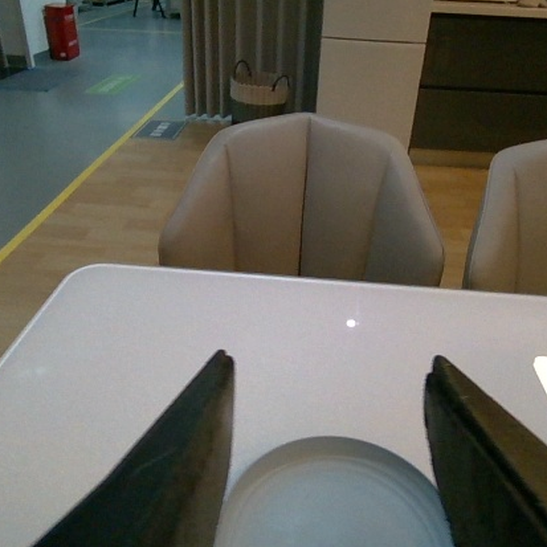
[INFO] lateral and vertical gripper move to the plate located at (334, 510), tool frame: Right by 3.7 cm and down by 33.9 cm.
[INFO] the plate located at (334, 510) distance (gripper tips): 39.7 cm.
